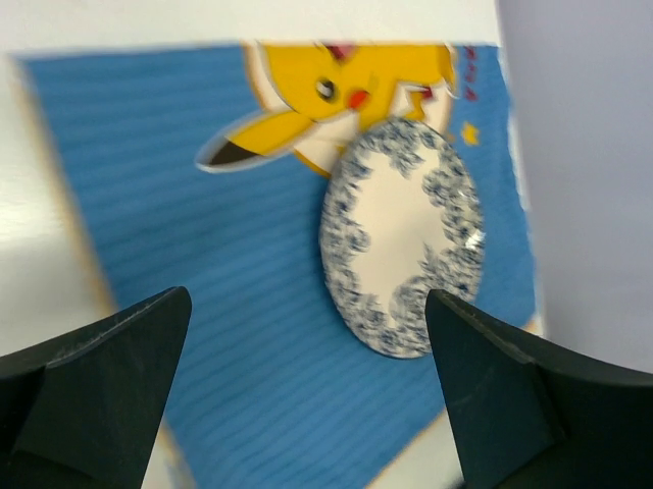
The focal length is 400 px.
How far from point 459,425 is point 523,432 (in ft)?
0.13

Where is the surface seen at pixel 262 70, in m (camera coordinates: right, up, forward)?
(-0.044, 0.131, 0.289)

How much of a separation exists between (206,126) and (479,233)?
0.993 feet

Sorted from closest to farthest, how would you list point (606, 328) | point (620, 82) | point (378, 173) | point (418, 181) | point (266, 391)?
point (266, 391), point (378, 173), point (418, 181), point (620, 82), point (606, 328)

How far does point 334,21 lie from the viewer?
1.090 ft

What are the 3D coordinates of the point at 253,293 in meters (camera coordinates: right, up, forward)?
(-0.049, -0.031, 0.285)

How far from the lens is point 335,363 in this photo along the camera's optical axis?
32.8 cm

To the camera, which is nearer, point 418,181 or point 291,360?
point 291,360

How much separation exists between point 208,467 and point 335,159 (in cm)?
24.5

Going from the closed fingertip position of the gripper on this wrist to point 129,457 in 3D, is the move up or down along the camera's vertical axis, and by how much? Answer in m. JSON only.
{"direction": "down", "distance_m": 0.038}

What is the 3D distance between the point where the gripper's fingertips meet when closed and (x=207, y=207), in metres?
0.14

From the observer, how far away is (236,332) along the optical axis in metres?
0.28

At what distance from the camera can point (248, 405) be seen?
28.0 centimetres

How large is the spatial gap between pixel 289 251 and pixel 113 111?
0.15 m

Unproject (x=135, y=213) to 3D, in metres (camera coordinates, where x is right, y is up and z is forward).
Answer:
(-0.111, 0.022, 0.236)

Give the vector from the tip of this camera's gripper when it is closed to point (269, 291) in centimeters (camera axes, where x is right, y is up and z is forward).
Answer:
(-3.3, -1.3, 14.3)

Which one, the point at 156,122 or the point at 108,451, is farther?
the point at 156,122

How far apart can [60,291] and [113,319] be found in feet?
0.46

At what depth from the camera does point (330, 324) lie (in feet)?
1.07

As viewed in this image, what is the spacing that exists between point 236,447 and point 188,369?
6.8 centimetres

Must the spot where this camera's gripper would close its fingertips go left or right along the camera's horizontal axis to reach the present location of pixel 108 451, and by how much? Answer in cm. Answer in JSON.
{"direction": "left", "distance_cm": 4.6}

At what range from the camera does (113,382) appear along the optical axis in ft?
0.32

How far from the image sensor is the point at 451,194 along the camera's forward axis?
41.1 cm

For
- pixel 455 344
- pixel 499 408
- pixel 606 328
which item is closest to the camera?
pixel 499 408

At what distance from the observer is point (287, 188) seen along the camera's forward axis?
0.992 ft

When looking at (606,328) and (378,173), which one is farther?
(606,328)

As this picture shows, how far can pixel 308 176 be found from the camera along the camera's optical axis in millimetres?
315
